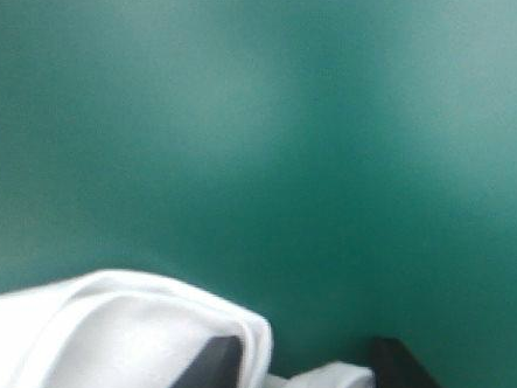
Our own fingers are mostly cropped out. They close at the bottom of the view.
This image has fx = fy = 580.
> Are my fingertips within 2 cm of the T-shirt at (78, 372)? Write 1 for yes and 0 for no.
0
